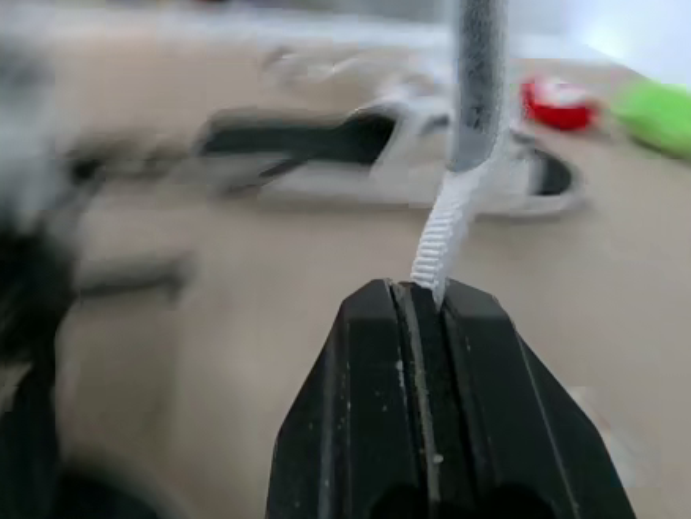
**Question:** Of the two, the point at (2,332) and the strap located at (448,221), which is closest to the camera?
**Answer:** strap located at (448,221)

